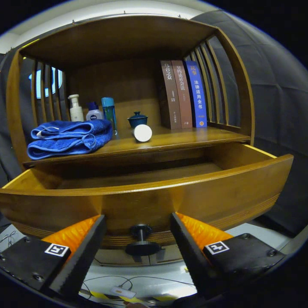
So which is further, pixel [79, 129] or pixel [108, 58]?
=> pixel [108, 58]
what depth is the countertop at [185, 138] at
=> 28.6 centimeters
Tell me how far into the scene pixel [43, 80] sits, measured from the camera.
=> 28.1 centimeters
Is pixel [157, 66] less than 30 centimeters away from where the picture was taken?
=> no
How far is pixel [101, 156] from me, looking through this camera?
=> 23.5 centimeters
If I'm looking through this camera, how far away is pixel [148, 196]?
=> 13.5 centimeters
